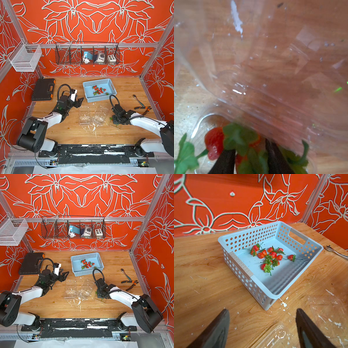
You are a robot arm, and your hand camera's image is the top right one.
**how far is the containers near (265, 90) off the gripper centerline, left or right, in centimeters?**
right 1.3 cm

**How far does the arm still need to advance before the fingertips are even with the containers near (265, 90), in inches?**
approx. 1.0 in

